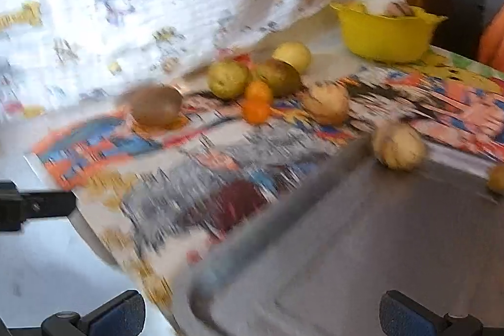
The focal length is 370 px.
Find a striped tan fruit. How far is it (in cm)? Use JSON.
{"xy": [399, 146], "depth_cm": 31.0}
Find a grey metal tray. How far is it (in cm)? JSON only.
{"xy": [379, 259], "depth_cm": 23.9}
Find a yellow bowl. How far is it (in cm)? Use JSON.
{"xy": [386, 34], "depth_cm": 55.1}
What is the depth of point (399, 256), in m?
0.240
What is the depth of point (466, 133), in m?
0.388
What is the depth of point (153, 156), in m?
0.356
